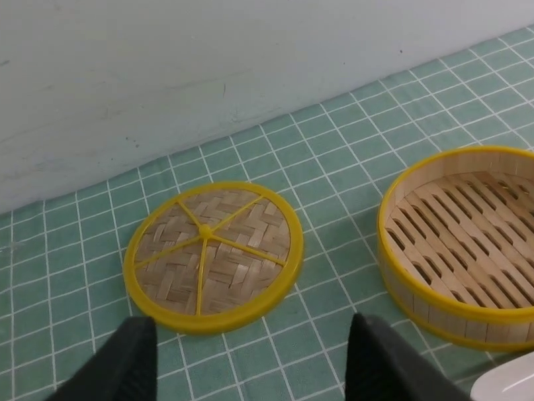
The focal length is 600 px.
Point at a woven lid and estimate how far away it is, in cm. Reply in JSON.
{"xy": [212, 262], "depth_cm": 71.4}
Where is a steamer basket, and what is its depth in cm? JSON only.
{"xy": [497, 231], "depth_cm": 66.1}
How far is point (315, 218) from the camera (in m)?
0.766
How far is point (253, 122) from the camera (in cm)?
91.9
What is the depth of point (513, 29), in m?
0.922
